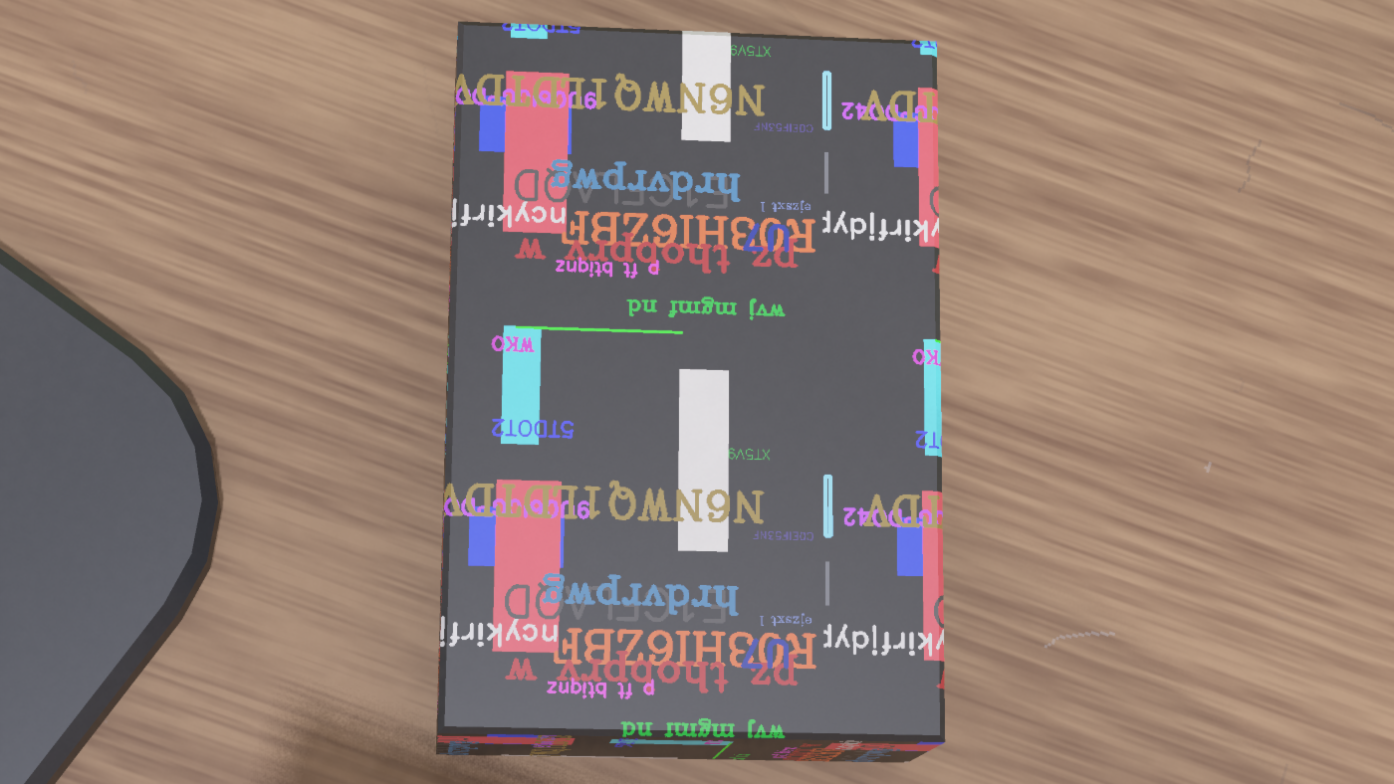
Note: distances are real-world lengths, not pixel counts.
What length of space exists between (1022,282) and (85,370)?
13.2cm

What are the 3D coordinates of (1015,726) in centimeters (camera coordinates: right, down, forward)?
(4.4, 4.6, 38.6)

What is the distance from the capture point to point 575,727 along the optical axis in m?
0.350

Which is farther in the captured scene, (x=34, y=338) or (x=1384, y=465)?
(x=1384, y=465)

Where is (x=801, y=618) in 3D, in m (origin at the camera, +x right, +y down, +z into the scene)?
(0.013, 0.029, 0.356)

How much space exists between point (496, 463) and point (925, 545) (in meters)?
0.056

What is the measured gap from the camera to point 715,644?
35.4 cm

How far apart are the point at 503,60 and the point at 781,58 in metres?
0.037

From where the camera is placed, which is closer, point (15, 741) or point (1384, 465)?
point (15, 741)

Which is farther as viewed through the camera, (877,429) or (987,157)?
(987,157)

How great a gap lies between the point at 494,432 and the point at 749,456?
3.3cm

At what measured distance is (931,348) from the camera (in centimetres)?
36.6

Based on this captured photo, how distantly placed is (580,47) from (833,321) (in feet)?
0.163

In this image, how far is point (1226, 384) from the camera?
400mm

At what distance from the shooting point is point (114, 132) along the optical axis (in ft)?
1.286

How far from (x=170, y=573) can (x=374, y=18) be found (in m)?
0.086

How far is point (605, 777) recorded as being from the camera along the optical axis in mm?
379

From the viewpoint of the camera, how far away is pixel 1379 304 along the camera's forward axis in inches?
15.94

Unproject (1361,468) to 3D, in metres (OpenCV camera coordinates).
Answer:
(0.095, 0.011, 0.399)

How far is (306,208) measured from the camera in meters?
0.392

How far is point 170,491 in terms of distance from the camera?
37.1 cm
